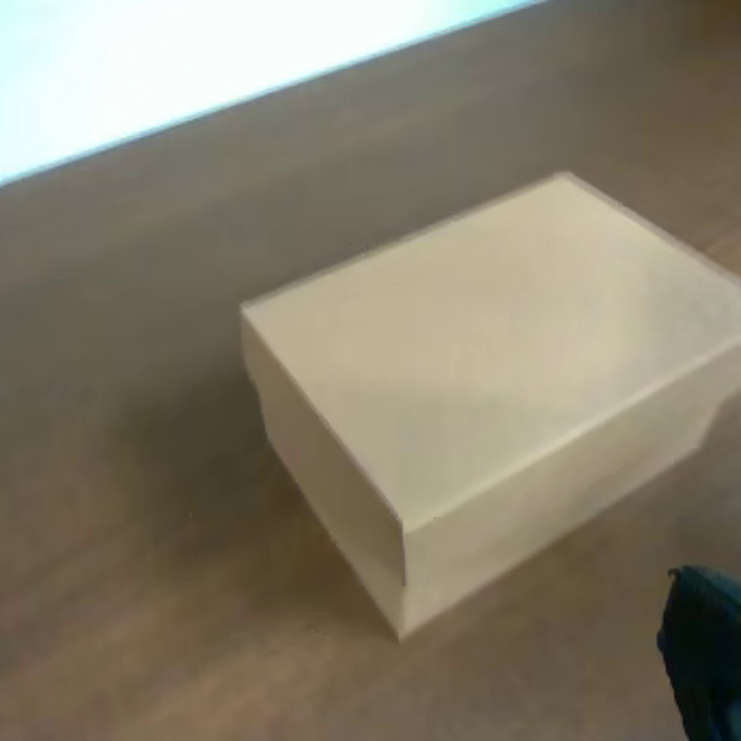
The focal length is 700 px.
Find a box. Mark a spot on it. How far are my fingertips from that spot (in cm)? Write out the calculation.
Where the fingertips would meet: pixel (324, 602), depth ≈ 9.5 cm
Box: pixel (494, 367), depth ≈ 28.5 cm
Ahead = object depth − fingertip depth = 28.5 − 9.5 = 19.0 cm
Right of the fingertips ≈ 6.7 cm
Down from the fingertips ≈ -2.9 cm
Distance = √(ahead² + right² + down²) = √(19.0² + 6.7² + (-2.9)²) = 20.4 cm
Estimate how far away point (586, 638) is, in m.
0.31
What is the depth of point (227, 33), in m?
0.65
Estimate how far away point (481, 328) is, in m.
0.30
